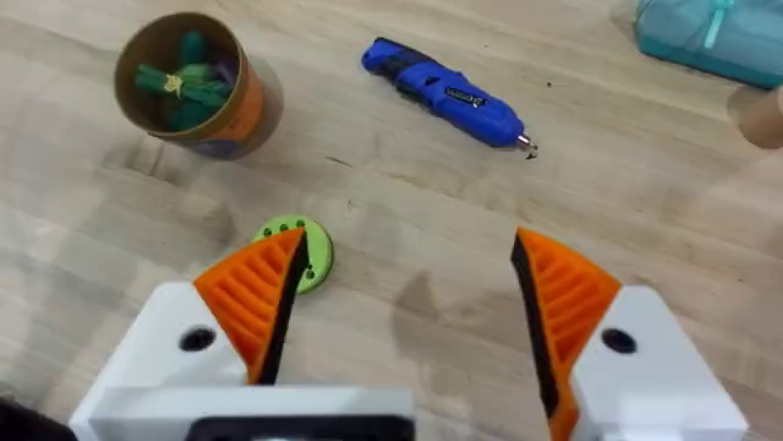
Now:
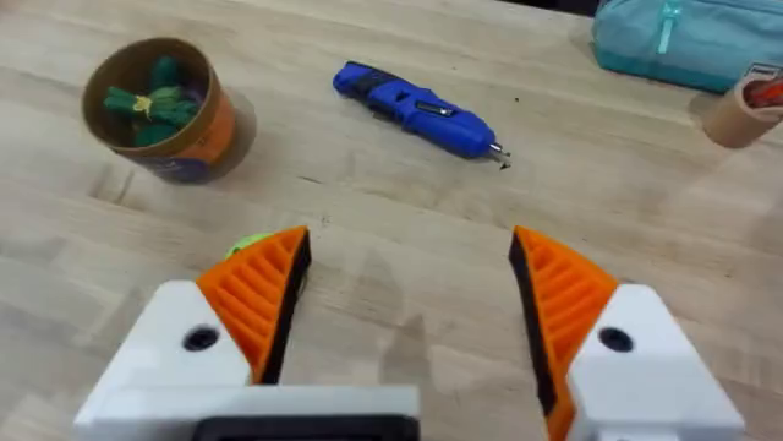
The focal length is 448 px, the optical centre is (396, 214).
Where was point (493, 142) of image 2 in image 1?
[522, 134]
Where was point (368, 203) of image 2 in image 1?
[393, 187]
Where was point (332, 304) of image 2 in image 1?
[353, 283]
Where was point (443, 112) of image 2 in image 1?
[473, 100]
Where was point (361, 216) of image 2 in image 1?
[385, 199]
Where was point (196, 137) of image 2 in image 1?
[227, 121]
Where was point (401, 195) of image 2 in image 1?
[426, 181]
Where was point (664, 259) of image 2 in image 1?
[684, 258]
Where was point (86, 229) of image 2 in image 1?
[120, 198]
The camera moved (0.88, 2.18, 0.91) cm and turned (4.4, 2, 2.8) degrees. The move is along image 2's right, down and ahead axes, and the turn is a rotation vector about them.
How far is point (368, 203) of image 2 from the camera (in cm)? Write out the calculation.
Match in image 1: (393, 187)
Lens distortion: small
With the camera's turn undone = (393, 187) rotated by (-4.4, -2, -2.8) degrees = (377, 222)
Disparity in y = 222 - 203 = 19 px
Pixels from centre = 222 - 214 = 8 px
Depth = (focal length * move down - pixels from centre * move ahead) / disparity = (448 * 2.18 - 8 * 0.91) / 19 = (976.64 - 7.28) / 19 = 969.36 / 19 = 51.0 cm
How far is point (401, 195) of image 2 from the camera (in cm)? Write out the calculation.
Match in image 1: (426, 181)
Lens distortion: small
With the camera's turn undone = (426, 181) rotated by (-4.4, -2, -2.8) degrees = (409, 214)
Disparity in y = 214 - 195 = 19 px
Pixels from centre = 214 - 214 = 0 px
Depth = (focal length * move down - pixels from centre * move ahead) / disparity = (448 * 2.18 - 0 * 0.91) / 19 = (976.64 - 0) / 19 = 976.64 / 19 = 51.4 cm
